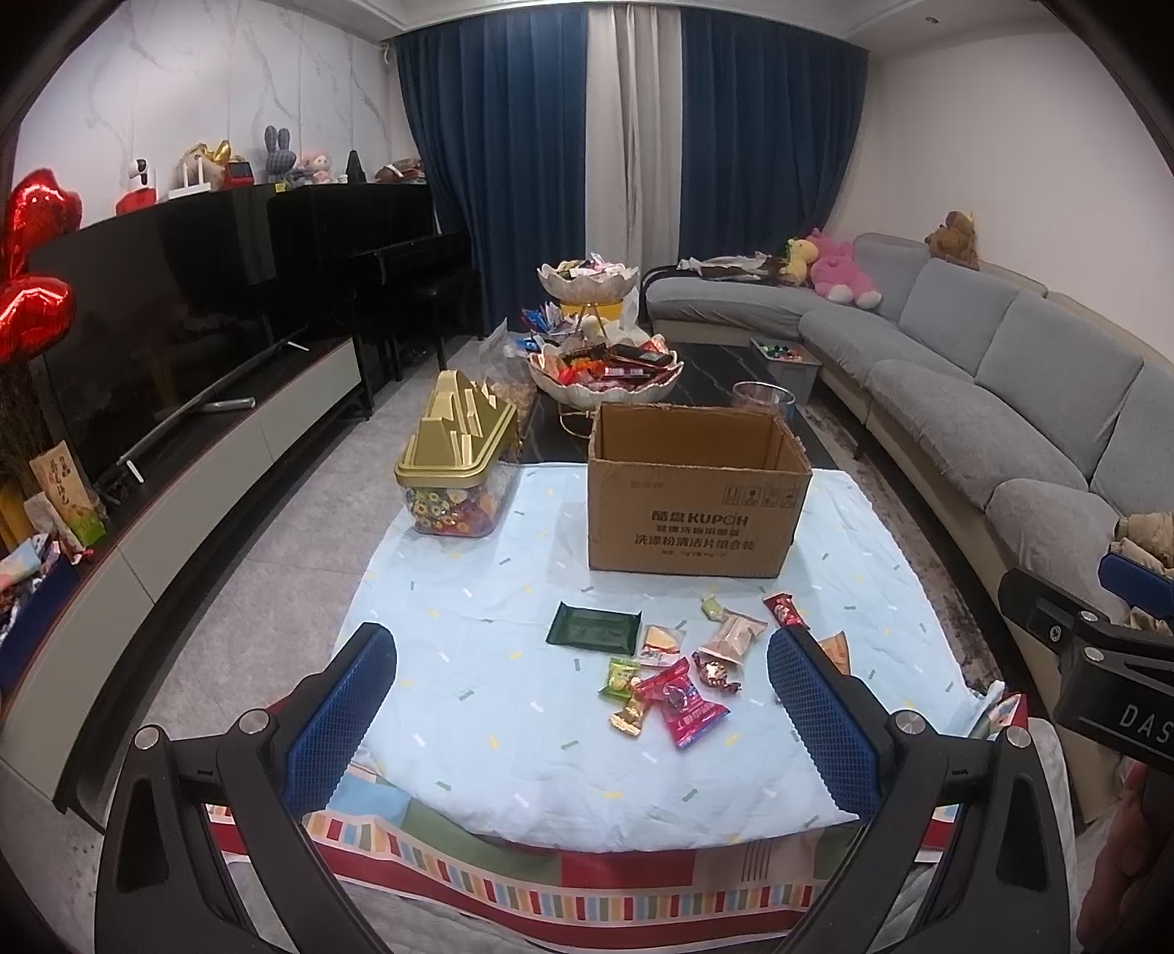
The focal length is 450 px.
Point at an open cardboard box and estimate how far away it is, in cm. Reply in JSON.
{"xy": [698, 492], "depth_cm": 44.3}
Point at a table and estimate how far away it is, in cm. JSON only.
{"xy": [478, 734], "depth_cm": 36.1}
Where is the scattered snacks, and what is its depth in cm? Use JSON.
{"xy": [682, 707], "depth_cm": 35.5}
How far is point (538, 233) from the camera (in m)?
2.414
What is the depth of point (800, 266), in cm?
222.7
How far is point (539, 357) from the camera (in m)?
0.804
